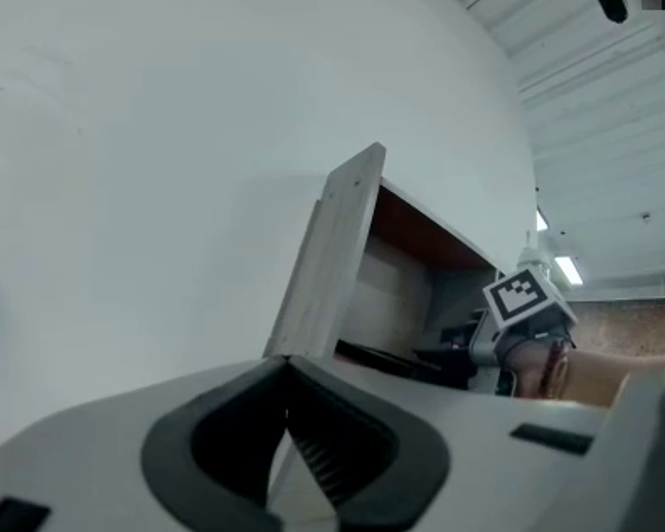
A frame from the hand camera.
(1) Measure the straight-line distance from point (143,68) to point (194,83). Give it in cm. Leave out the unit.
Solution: 9.2
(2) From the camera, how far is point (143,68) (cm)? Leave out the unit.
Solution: 25.9
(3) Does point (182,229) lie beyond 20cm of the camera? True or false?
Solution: True.
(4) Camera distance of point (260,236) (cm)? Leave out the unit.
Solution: 36.1
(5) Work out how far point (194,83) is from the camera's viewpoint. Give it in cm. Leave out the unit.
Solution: 30.5
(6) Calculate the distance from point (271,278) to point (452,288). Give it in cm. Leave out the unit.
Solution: 36.6
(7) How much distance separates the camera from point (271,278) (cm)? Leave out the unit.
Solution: 36.9
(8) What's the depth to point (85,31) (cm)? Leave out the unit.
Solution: 19.1
